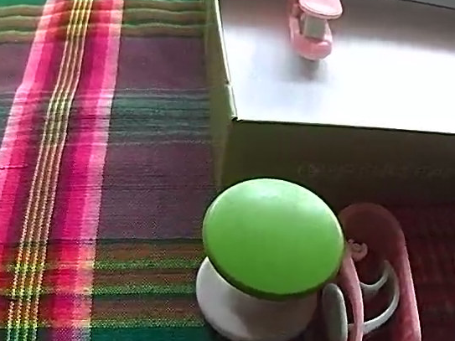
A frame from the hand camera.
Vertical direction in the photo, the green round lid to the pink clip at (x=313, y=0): up.
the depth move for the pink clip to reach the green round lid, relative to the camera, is closer
